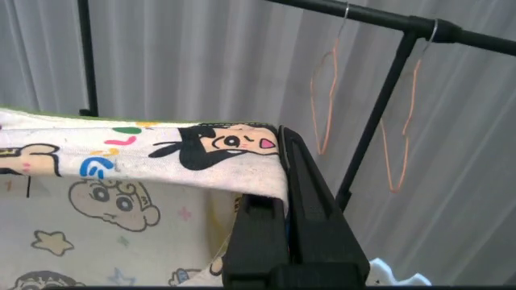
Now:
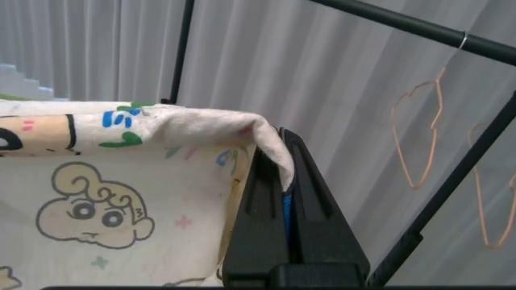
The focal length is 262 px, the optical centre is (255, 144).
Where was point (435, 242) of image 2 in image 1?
[376, 191]
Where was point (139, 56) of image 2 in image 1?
[52, 62]
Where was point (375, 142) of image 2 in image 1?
[310, 112]
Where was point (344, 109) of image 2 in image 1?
[276, 85]
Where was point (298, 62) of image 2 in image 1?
[224, 45]
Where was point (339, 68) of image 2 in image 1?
[264, 45]
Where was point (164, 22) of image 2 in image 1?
[73, 20]
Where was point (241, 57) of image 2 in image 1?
[165, 48]
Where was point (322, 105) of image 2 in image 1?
[256, 85]
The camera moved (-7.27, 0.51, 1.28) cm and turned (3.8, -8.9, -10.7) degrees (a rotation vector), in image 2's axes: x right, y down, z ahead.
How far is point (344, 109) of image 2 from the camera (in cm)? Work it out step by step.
In image 1: (276, 85)
Lens distortion: small
Without the rotation = (276, 85) rotated by (-3.8, 8.9, 10.7) degrees = (326, 110)
Parallax in x = 326 - 344 = -18 px
Pixels from centre = 326 - 255 = 71 px
Depth = (focal length * move right - pixels from centre * move ahead) / parallax = (262 * (-7.27) - 71 * 1.28) / (-18) = (-1904.74 - 90.88) / (-18) = -1995.62 / (-18) = 110.9 cm
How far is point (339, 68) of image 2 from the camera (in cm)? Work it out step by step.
In image 1: (264, 45)
Lens distortion: small
Without the rotation = (264, 45) rotated by (-3.8, 8.9, 10.7) degrees = (321, 69)
Parallax in x = 321 - 339 = -18 px
Pixels from centre = 321 - 255 = 66 px
Depth = (focal length * move right - pixels from centre * move ahead) / parallax = (262 * (-7.27) - 66 * 1.28) / (-18) = (-1904.74 - 84.48) / (-18) = -1989.22 / (-18) = 110.5 cm
